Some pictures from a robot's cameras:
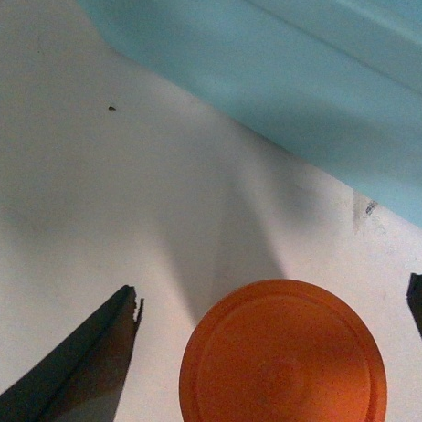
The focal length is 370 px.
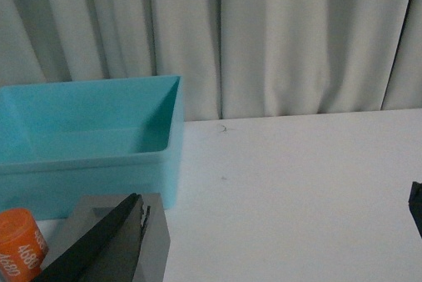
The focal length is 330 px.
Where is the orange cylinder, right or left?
left

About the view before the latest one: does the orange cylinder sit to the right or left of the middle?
right

